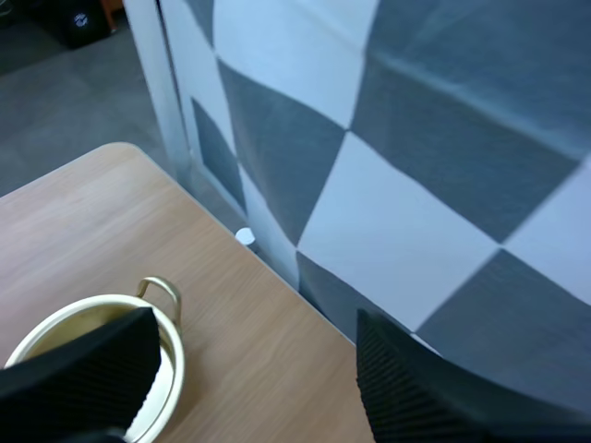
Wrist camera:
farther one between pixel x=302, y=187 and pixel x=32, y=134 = Pixel x=32, y=134
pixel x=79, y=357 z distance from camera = 0.08 meters
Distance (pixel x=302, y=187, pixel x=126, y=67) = 1.92 meters
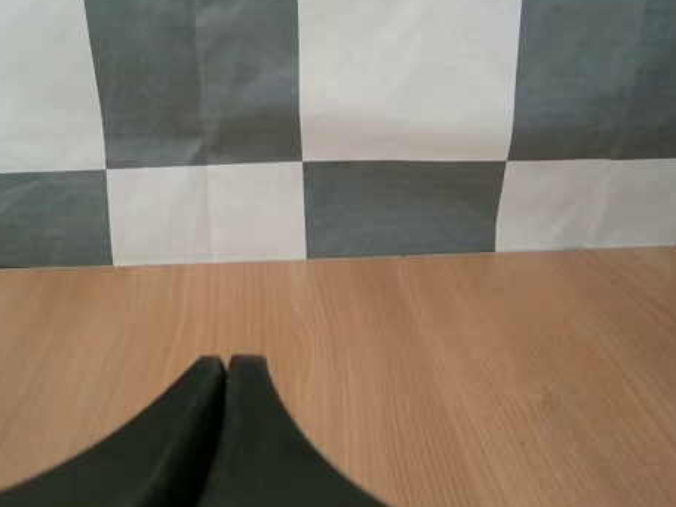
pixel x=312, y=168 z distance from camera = 0.45 meters
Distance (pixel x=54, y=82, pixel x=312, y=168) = 0.21 meters
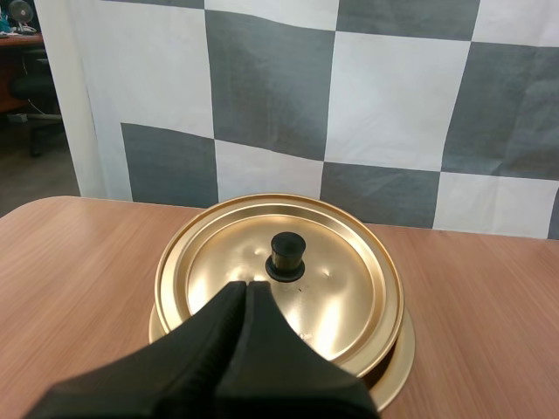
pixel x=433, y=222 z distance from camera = 0.46 meters
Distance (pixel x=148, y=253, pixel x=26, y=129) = 3.44 meters
